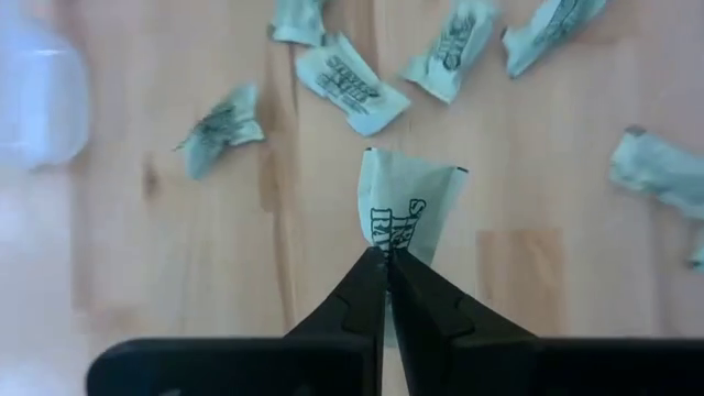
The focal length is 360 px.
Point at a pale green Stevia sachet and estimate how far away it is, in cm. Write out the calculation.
Position in the image: (333, 72)
Edge pixels: (333, 102), (369, 66)
Span in the image = √((369 − 333)² + (102 − 66)²) = 51 px
True span ≈ 2.6 cm
Distance = focal length × true span / span in the image = 360 × 2.6 / 51 = 18.4 cm
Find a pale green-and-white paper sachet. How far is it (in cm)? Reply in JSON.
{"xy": [563, 15], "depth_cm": 16.6}
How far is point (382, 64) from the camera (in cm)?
18.5
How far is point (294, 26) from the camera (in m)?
0.184
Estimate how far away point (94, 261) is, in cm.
19.3
